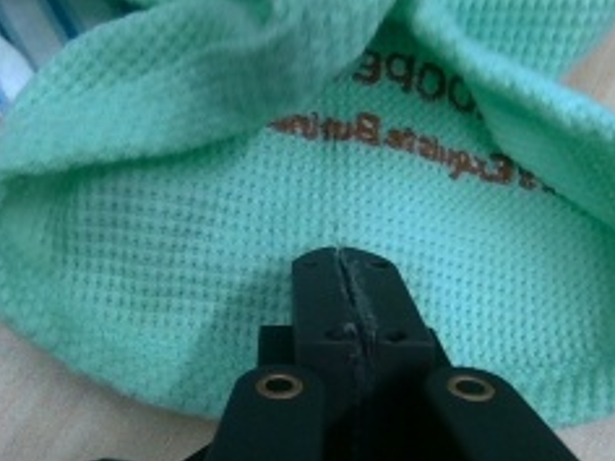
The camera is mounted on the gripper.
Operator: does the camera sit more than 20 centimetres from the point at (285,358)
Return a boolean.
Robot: False
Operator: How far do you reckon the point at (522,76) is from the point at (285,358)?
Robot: 7 centimetres
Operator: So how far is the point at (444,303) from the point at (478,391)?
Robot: 3 centimetres
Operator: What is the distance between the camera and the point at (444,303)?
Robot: 10 centimetres
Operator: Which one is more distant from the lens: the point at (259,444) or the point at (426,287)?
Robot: The point at (426,287)
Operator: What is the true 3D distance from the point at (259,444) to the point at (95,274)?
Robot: 5 centimetres
